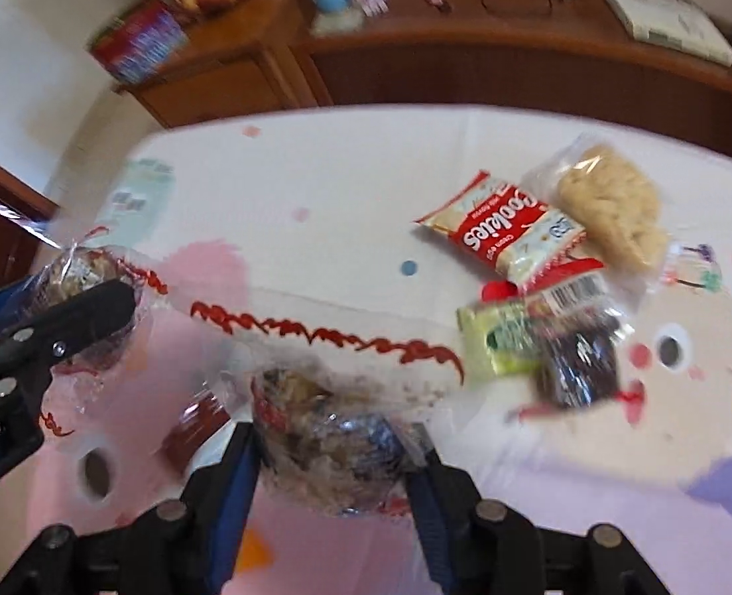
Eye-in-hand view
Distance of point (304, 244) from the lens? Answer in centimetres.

27.6 cm

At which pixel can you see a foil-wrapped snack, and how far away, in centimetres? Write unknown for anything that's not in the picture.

(328, 449), 9.4 cm

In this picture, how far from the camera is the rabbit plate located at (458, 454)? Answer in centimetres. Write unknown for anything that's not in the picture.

unknown

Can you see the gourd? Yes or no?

No

